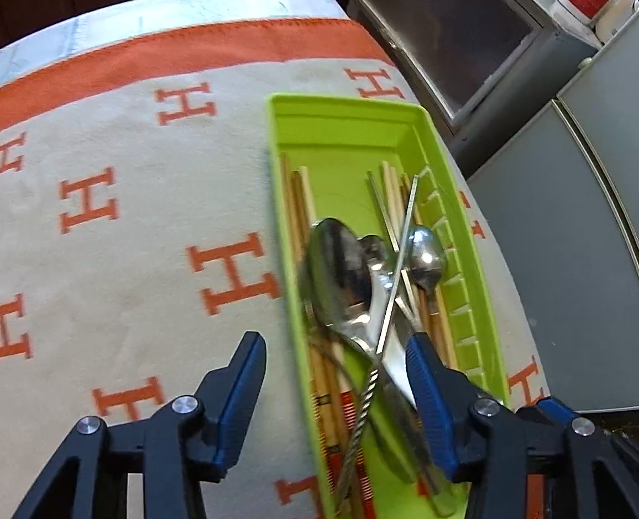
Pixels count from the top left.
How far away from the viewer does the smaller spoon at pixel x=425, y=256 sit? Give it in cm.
Approximately 22.0 cm

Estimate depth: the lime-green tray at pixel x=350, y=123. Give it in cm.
Approximately 23.3 cm

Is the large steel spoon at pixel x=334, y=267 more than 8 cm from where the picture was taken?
Yes

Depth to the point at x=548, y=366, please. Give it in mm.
Approximately 547 mm

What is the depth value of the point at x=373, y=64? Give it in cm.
Approximately 30.2 cm

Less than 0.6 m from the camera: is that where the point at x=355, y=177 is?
Yes

